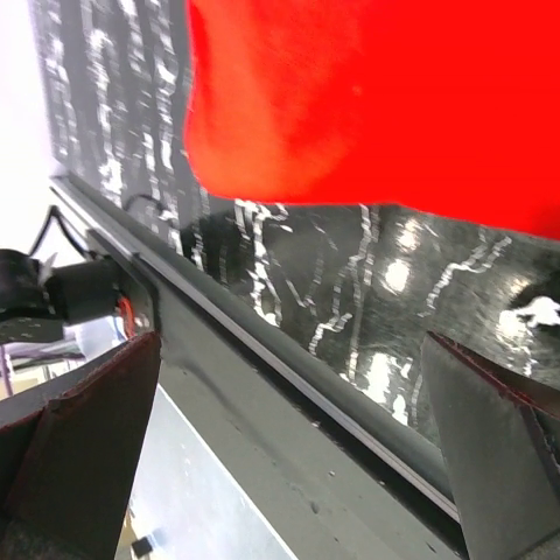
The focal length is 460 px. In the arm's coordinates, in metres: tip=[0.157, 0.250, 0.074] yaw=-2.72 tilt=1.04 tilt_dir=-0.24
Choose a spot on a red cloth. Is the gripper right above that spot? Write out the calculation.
Red cloth: pixel (508, 113)
Going straight down, the gripper lands at: (415, 302)
Gap right in the picture ≈ 0.036 m
Gap up in the picture ≈ 0.070 m
Picture right, in the arm's axes = (cos(yaw), sin(yaw)) = (cos(-2.72), sin(-2.72)) = (-0.912, -0.409)
Picture up, in the arm's axes = (-sin(yaw), cos(yaw)) = (0.409, -0.912)
Move = gap right × picture right + gap up × picture up = 0.036 × (-0.912, -0.409) + 0.070 × (0.409, -0.912) = (-0.004, -0.079) m
Target = tip + move = (0.157, 0.250) + (-0.004, -0.079) = (0.153, 0.171) m
Distance to move = √((-0.004)² + (-0.079)²) = 0.079 m
Lined up (within 0.02 m)? 0.079 ≥ 0.02, so no
